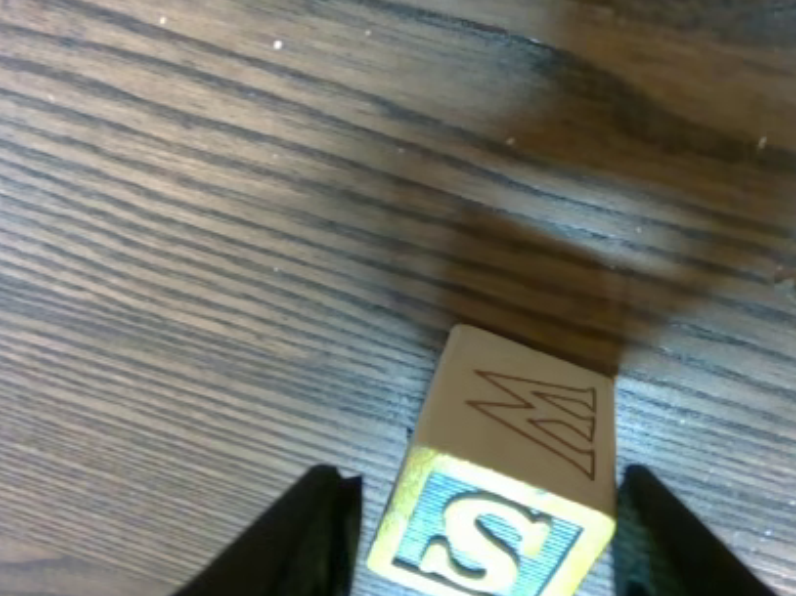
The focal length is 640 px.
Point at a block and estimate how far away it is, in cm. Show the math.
Position in the image: (493, 534)
Endpoints: (410, 447), (612, 520)
Span in the image = √((612 − 410)² + (520 − 447)²) = 215 px
Physical span ≈ 2.9 cm
Distance = focal length × physical span ÷ span in the image = 640 × 2.9 ÷ 215 = 8.6 cm
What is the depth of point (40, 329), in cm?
13.5
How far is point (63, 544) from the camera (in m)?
0.172
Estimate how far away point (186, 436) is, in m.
0.141
